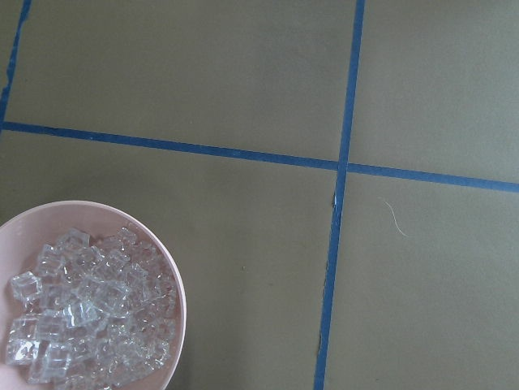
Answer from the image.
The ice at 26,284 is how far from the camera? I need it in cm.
Somewhere near 37.1 centimeters.
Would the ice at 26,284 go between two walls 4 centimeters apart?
yes
